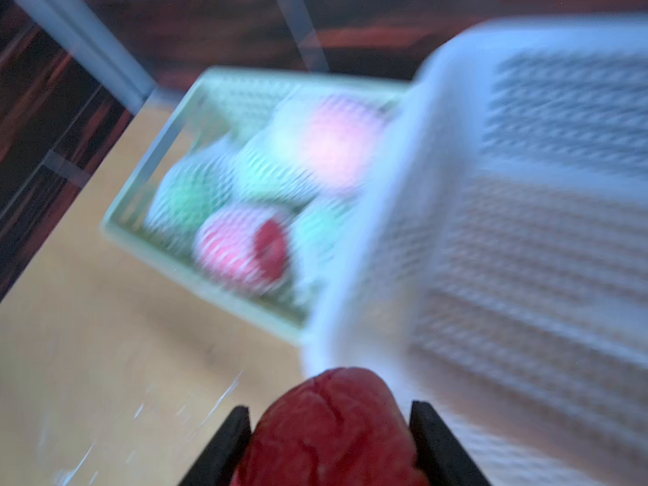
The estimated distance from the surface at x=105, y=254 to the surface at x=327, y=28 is 40.8 centimetres.
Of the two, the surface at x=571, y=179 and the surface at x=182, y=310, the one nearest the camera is the surface at x=571, y=179.
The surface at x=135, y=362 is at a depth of 34.3 centimetres.
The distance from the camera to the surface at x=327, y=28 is 28.8 centimetres.
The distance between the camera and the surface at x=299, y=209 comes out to 28.1 centimetres.
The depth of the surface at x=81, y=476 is 30.9 centimetres.
